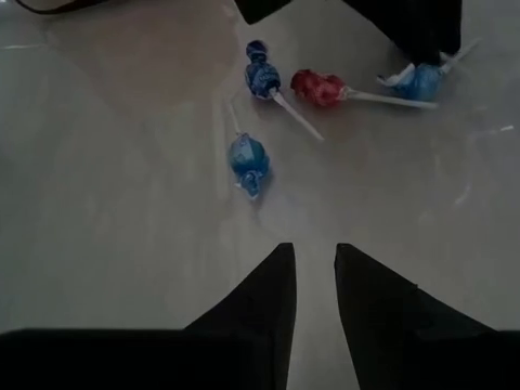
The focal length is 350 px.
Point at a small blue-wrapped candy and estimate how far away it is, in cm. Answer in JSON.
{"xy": [249, 160], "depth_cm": 17.5}
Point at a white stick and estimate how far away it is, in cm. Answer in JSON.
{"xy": [277, 96], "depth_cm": 20.5}
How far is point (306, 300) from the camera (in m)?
0.149
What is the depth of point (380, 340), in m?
0.069
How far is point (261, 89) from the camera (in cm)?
20.8
